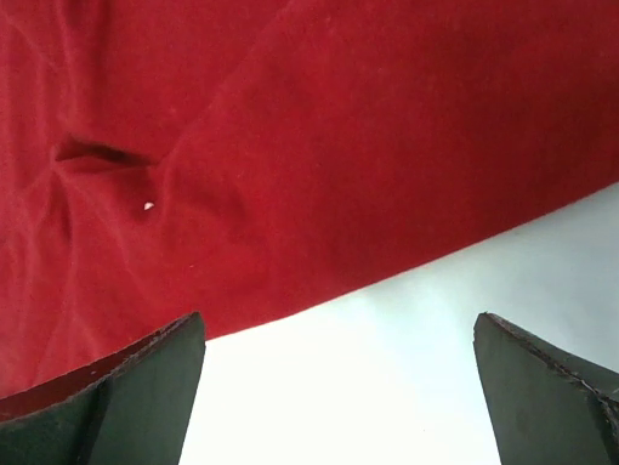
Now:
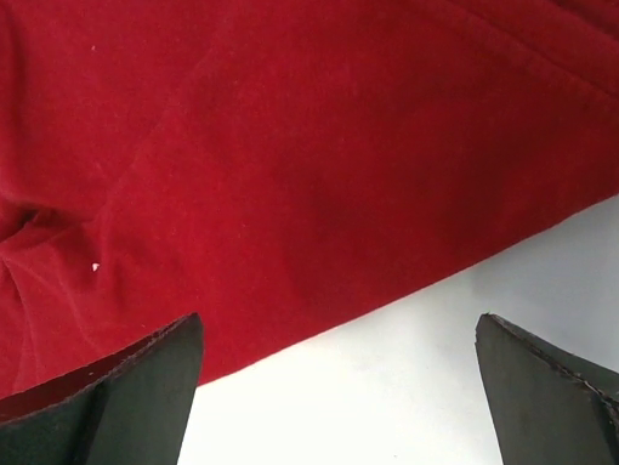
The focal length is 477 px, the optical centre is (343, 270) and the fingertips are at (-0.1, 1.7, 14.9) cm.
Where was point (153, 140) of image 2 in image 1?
[232, 81]
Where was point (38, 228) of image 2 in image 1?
[101, 168]
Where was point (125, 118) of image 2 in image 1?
[208, 60]
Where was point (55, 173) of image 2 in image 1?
[128, 115]
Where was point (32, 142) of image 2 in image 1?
[109, 85]
